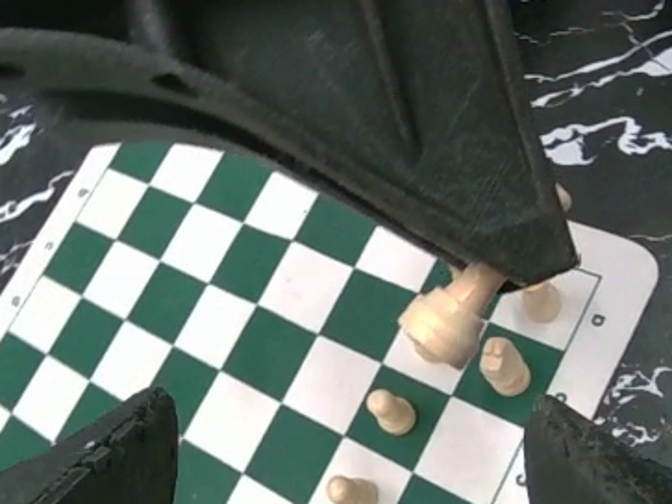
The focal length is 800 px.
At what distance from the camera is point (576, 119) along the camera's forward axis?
382 millimetres

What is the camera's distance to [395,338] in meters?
0.366

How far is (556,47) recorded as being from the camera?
40.4cm

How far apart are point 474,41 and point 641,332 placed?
0.697ft

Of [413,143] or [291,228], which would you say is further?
[291,228]

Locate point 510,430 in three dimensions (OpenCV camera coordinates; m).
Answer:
(0.073, 0.075, 0.327)

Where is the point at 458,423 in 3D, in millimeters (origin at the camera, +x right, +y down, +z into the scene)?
(53, 74, 337)

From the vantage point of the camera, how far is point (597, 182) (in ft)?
1.191

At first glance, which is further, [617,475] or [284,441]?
[284,441]

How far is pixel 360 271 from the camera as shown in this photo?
389mm

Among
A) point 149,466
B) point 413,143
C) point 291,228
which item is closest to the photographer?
point 149,466

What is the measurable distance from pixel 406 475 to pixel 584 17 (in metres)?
0.242

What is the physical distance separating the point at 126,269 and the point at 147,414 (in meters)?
0.331

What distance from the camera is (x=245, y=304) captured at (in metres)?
0.406

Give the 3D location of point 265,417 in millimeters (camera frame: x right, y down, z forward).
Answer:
(-33, 78, 374)

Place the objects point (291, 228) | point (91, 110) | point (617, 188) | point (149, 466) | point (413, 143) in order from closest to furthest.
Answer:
1. point (149, 466)
2. point (413, 143)
3. point (91, 110)
4. point (617, 188)
5. point (291, 228)

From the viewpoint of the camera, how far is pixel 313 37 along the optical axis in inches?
6.08

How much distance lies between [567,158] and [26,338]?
1.012ft

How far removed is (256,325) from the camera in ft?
1.306

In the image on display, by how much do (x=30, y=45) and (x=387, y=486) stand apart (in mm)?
249

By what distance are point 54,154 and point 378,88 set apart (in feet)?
1.335

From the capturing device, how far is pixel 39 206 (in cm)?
49.9

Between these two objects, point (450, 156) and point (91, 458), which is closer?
point (91, 458)
